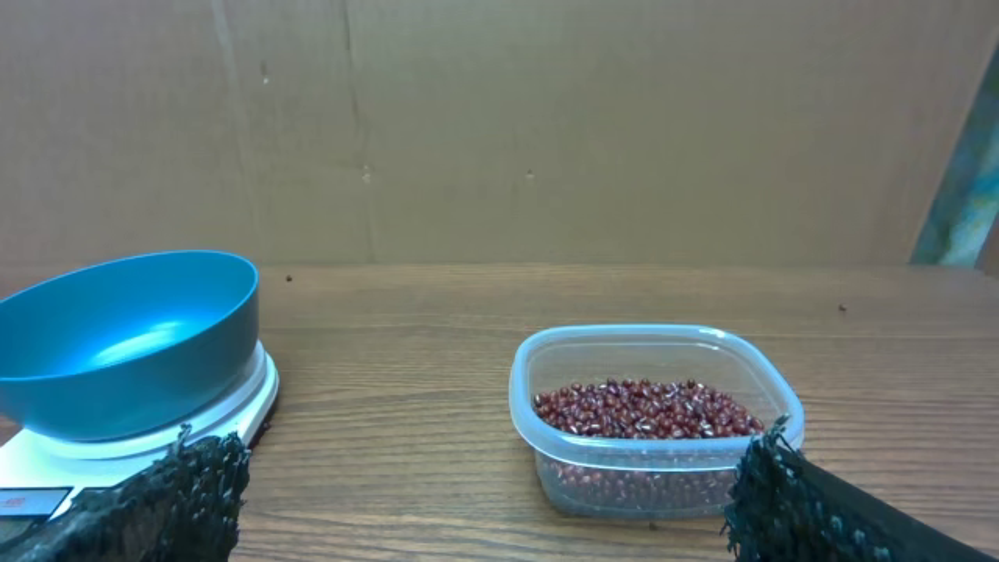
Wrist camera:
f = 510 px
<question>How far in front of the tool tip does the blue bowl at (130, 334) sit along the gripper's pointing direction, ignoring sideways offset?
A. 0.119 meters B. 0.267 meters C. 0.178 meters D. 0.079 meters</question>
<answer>B. 0.267 meters</answer>
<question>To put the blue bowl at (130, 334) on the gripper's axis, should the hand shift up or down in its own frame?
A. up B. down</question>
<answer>B. down</answer>
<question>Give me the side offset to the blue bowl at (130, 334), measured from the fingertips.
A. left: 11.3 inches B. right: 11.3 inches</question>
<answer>A. left: 11.3 inches</answer>
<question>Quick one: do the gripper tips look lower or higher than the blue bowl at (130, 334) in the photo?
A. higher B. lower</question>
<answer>B. lower</answer>
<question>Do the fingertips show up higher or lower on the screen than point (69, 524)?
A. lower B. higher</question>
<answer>B. higher</answer>
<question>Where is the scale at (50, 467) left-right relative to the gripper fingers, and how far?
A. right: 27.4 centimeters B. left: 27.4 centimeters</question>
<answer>B. left: 27.4 centimeters</answer>
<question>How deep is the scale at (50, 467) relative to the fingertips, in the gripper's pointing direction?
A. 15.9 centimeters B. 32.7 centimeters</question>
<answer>A. 15.9 centimeters</answer>
